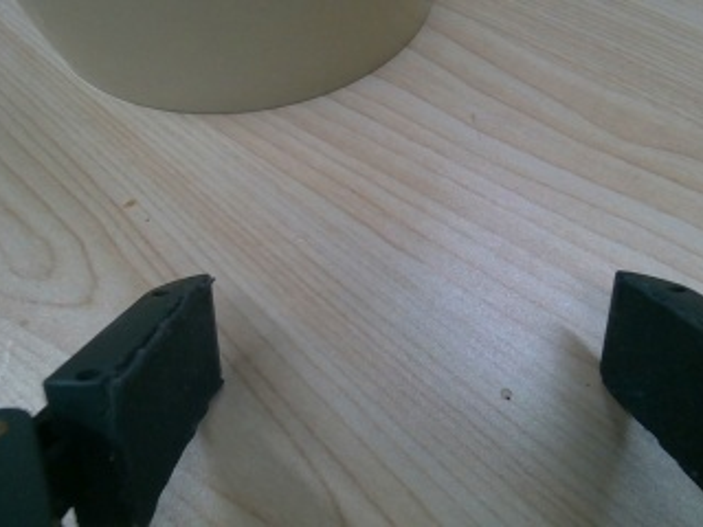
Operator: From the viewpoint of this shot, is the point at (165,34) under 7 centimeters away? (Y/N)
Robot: N.
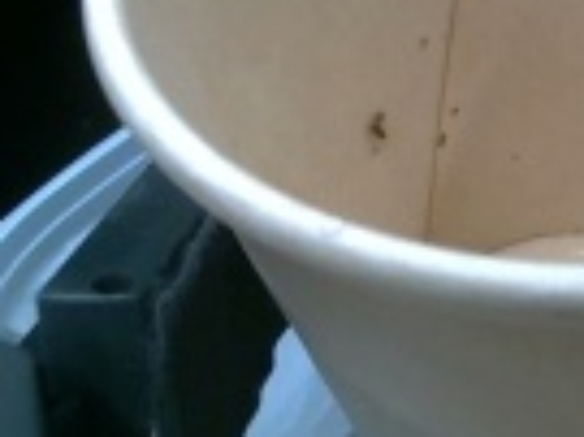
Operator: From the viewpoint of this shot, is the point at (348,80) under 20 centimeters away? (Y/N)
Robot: Y.
